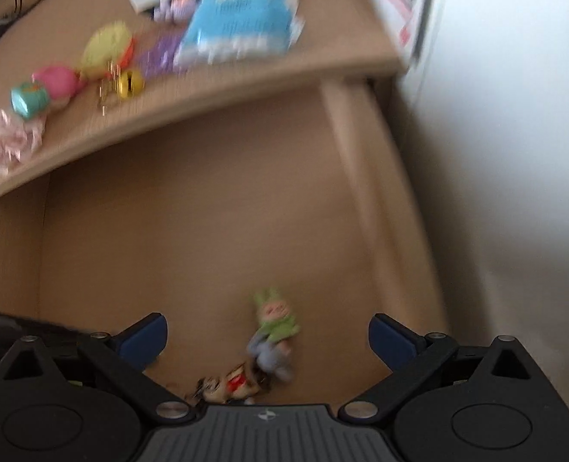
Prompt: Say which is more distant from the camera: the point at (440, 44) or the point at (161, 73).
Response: the point at (161, 73)

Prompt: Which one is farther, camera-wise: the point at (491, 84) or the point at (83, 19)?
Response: the point at (83, 19)

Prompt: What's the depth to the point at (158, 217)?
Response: about 28.2 centimetres

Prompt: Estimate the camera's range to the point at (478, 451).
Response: about 4.0 centimetres

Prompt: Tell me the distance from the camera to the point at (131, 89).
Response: about 18.5 centimetres

